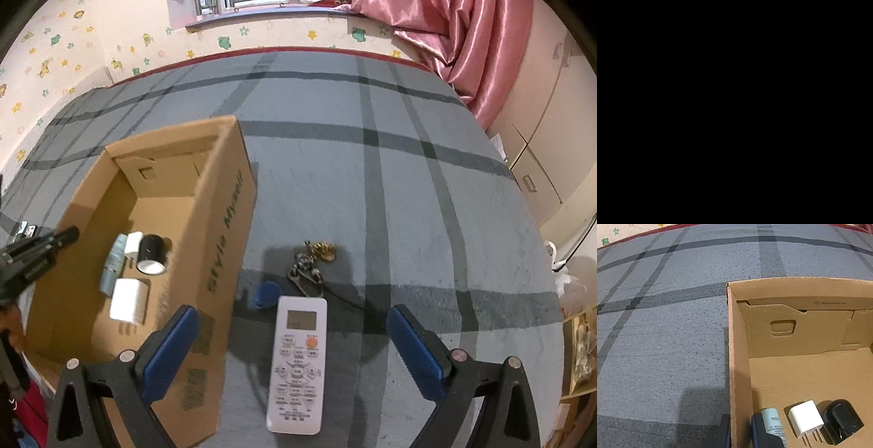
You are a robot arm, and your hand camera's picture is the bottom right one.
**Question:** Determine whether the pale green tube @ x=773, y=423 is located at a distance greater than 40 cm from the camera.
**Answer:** No

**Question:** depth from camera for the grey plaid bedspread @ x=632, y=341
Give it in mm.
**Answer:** 310 mm

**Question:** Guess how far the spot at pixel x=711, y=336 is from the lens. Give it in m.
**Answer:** 0.298 m

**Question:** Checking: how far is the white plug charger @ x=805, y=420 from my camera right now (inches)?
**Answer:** 6.6 in

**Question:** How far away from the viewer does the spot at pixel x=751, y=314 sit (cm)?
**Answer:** 20.8 cm

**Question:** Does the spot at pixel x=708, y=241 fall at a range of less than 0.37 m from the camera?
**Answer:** No

